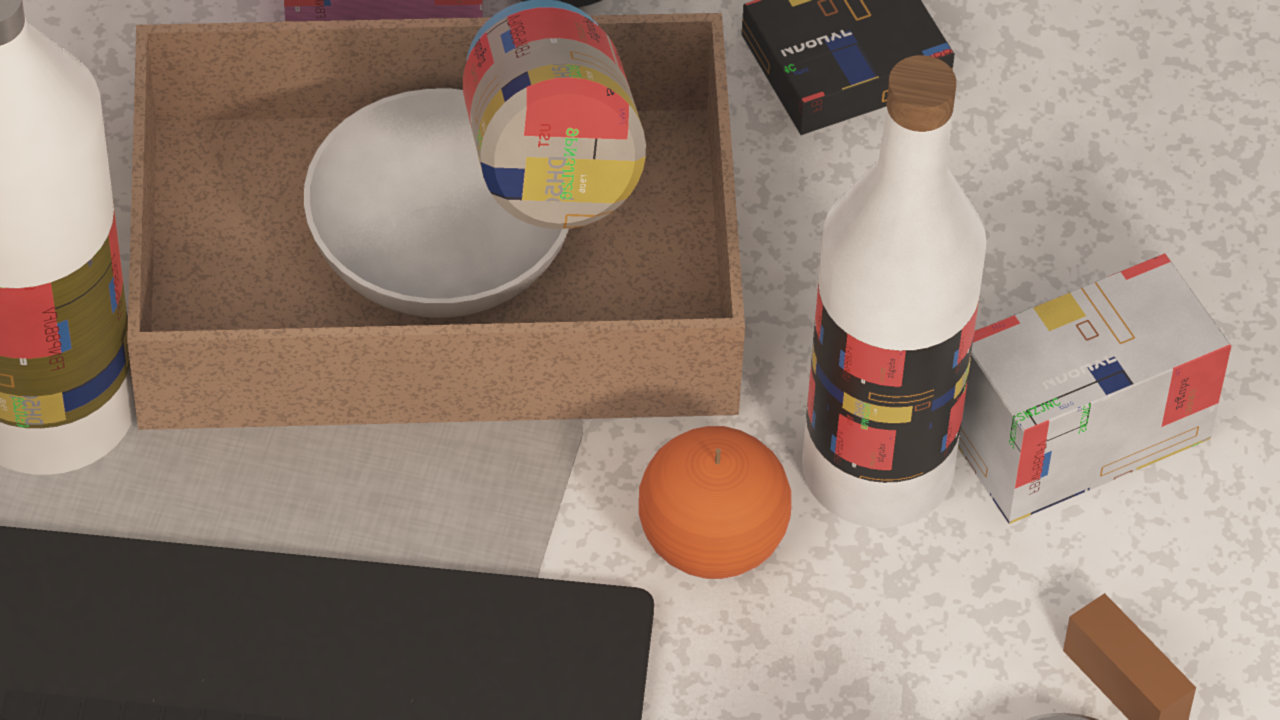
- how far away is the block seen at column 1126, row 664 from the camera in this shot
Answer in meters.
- 2.10 m.
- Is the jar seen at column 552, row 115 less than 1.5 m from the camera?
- Nope.
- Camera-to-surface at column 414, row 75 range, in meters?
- 2.29 m.
